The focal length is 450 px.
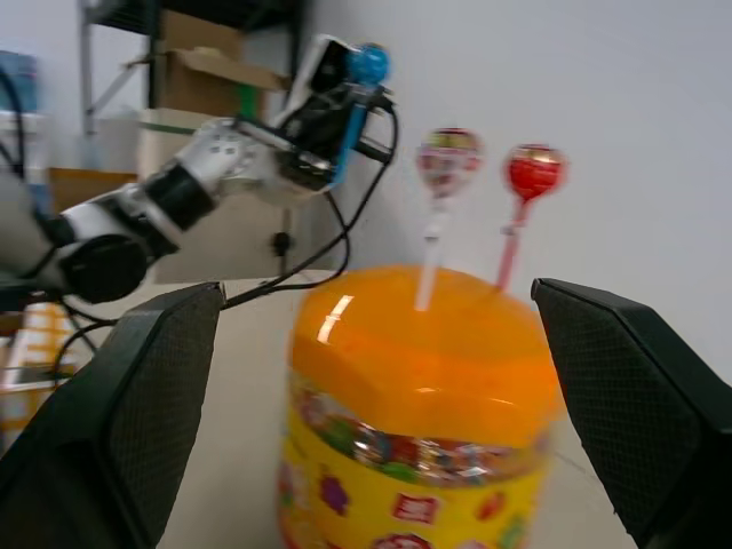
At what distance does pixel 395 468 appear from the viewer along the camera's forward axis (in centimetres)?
19.6

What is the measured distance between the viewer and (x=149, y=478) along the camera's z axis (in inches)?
2.57

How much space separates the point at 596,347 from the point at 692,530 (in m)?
0.03

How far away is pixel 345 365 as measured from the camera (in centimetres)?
20.3

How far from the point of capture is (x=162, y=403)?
70mm

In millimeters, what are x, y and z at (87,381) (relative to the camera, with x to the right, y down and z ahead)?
(-39, 16, 65)

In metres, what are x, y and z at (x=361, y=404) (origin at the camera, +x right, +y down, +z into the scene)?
(0.001, 0.058, 0.198)

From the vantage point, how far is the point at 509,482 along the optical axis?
0.20m

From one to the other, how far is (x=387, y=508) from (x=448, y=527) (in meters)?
0.03

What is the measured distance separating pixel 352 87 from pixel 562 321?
257 mm

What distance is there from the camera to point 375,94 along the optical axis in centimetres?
31.5

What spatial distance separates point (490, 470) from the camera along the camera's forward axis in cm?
19.2

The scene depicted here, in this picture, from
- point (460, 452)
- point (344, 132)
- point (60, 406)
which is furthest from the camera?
point (344, 132)

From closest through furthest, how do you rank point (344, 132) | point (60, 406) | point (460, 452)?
point (60, 406)
point (460, 452)
point (344, 132)

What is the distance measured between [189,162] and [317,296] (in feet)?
0.64

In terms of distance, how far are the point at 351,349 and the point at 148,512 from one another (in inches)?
5.63

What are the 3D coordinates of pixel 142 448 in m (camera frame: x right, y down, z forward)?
(-0.031, 0.025, 0.064)

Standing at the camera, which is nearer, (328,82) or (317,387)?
(317,387)

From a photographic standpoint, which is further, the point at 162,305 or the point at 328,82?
the point at 328,82

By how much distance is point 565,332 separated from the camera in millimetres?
89

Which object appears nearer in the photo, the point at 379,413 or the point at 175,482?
the point at 175,482

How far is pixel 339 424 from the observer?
210mm

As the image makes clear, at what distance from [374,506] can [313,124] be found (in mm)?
237
